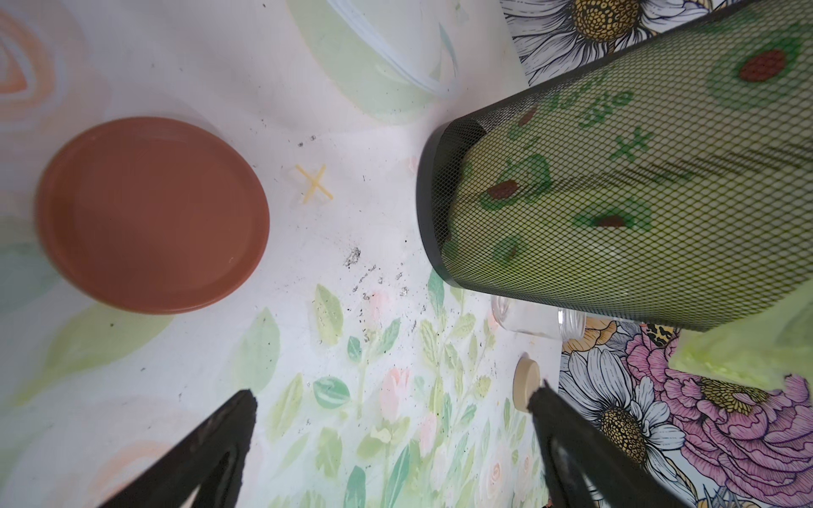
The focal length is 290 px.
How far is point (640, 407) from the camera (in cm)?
64.9
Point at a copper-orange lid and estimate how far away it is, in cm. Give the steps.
Pixel: (151, 215)
Edge pixels: (152, 117), (152, 314)
Apparent span = 314 - 117 = 197 px
Physical span ~ 7.6 cm
Distance from the camera = focal length * physical span / apparent span = 290 * 7.6 / 197 = 11.2 cm
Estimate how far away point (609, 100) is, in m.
0.181
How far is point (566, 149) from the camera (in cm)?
19.5
